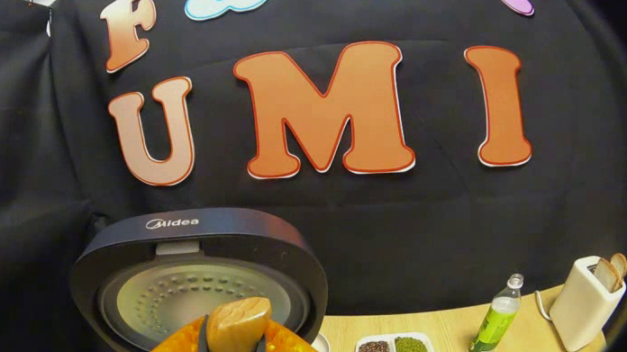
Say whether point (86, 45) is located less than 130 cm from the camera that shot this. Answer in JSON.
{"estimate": true}

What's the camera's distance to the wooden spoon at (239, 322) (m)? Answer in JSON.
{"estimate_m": 0.102}

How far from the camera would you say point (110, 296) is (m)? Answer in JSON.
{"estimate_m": 0.178}

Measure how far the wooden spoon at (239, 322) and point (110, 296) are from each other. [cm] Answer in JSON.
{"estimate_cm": 16.5}

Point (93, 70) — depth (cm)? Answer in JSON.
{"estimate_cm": 68.5}

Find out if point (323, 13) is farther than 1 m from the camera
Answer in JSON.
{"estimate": false}

